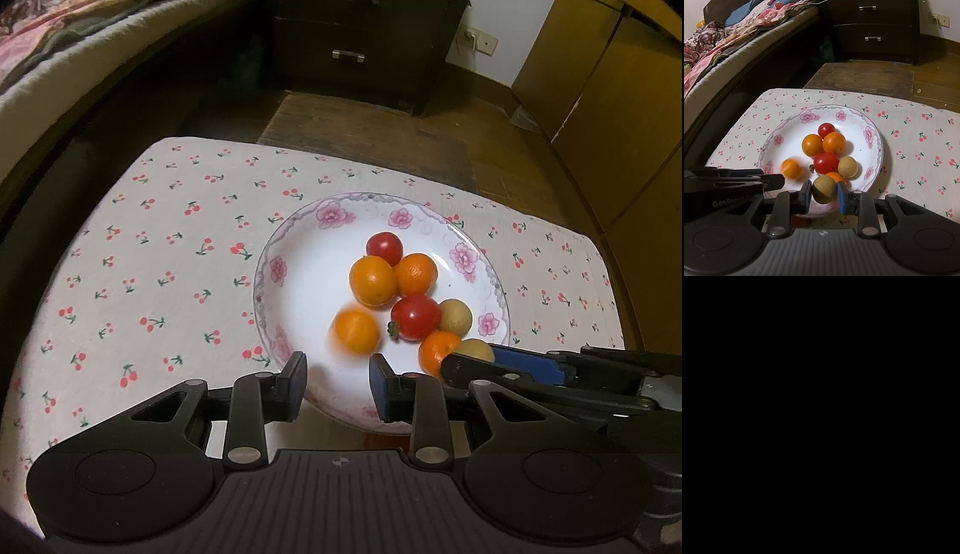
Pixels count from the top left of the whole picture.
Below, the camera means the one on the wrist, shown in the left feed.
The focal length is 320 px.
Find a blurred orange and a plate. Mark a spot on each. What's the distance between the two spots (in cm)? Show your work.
Blurred orange: pixel (356, 332), depth ≈ 19.3 cm
Plate: pixel (272, 273), depth ≈ 21.1 cm
Gap in the image plane ≈ 6.6 cm
Depth gap = 21.1 - 19.3 = 1.8 cm
Distance = sqrt(gap in the image plane^2 + depth gap^2) = sqrt(6.6^2 + 1.8^2) = 6.8 cm
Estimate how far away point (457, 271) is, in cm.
25.4
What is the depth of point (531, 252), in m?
0.304
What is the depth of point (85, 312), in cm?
18.8
